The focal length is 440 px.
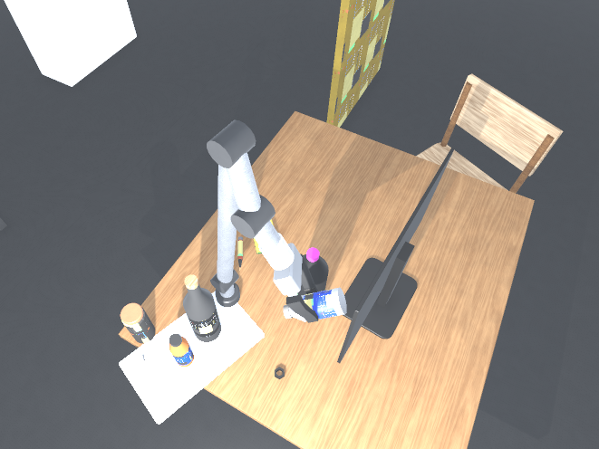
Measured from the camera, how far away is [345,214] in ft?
4.922

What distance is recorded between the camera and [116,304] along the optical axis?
2.100 m

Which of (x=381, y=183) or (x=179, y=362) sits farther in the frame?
(x=381, y=183)

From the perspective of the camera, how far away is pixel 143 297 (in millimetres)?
2127

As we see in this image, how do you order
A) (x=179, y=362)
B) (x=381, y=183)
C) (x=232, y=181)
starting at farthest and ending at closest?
(x=381, y=183) > (x=179, y=362) > (x=232, y=181)

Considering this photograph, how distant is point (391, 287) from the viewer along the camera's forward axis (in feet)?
3.942

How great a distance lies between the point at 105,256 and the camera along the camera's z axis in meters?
2.242

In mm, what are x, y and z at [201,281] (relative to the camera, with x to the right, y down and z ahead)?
(-297, 174, 1336)

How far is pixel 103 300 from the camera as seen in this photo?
210.7 cm

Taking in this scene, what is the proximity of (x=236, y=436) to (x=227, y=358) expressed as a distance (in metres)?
0.777

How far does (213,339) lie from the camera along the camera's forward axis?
122.9 cm

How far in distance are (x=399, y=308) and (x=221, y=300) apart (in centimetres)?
51.4

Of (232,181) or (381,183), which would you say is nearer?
(232,181)

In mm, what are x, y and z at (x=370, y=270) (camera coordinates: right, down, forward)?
(216, 140, 1373)

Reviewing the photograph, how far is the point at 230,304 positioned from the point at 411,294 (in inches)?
21.00

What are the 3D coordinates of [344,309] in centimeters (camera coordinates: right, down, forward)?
(9.5, 17.9, 94.9)

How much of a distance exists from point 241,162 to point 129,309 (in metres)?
0.623

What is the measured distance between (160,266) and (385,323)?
4.395ft

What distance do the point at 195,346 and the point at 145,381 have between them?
0.504 ft

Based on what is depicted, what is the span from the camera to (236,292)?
128.3 cm

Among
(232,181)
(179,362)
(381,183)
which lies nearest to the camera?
(232,181)

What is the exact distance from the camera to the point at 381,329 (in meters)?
1.269
